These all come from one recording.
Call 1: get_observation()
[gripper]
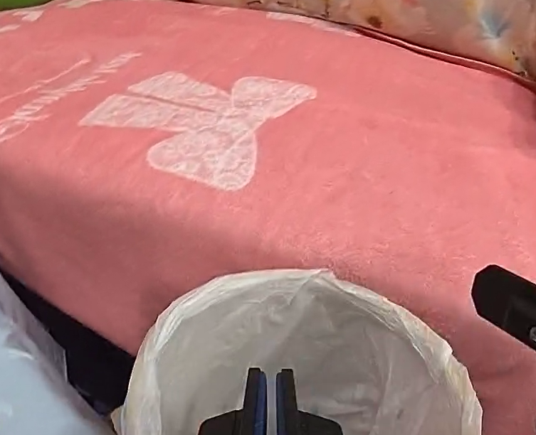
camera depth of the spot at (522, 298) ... 0.113 m
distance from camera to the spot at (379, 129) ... 0.518 m
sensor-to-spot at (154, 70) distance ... 0.572 m
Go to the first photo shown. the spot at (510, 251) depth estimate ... 0.378 m
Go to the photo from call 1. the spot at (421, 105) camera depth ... 0.592 m
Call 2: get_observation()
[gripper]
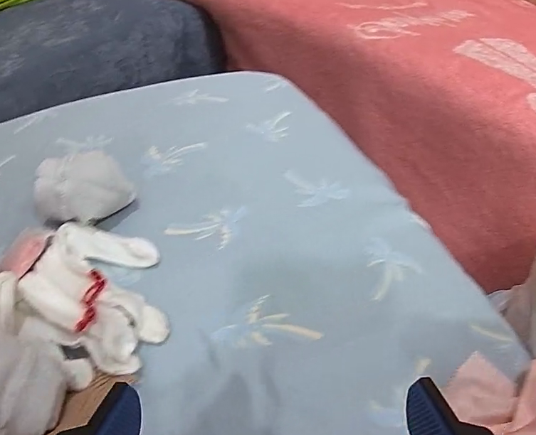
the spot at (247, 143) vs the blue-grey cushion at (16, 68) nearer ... the spot at (247, 143)
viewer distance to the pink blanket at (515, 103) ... 0.377 m
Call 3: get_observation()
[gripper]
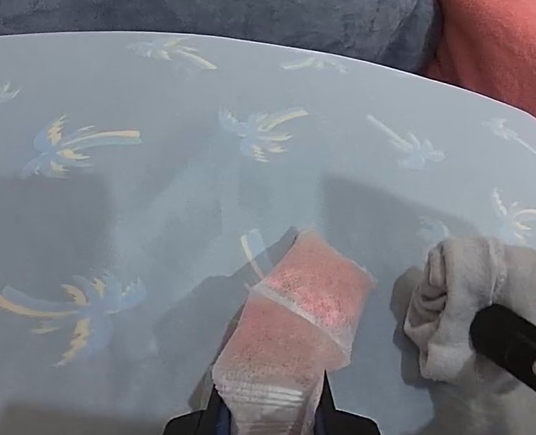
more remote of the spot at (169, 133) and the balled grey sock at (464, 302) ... the spot at (169, 133)
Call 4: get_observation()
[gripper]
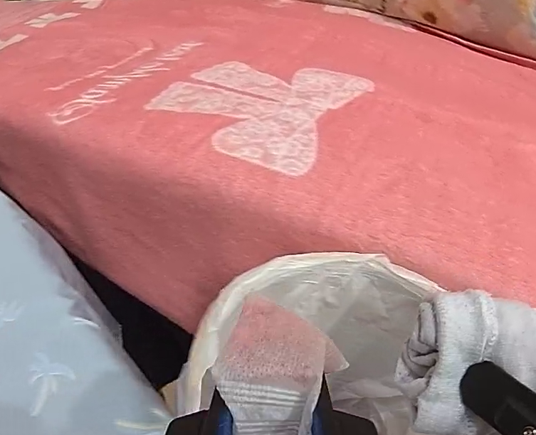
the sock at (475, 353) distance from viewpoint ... 0.145 m
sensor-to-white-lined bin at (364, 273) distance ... 0.364 m
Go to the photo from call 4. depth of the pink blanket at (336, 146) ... 0.451 m
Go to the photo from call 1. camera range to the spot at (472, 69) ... 0.782 m
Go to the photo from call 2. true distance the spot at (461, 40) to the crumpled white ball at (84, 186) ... 0.475 m
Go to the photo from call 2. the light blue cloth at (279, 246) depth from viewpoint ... 0.279 m
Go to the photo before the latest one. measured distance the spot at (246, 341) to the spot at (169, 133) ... 0.132 m
